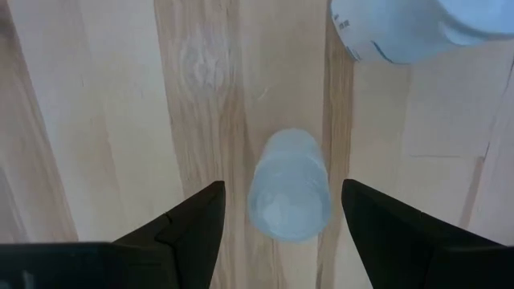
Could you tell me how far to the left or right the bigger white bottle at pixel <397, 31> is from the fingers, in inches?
Right 1 inch.
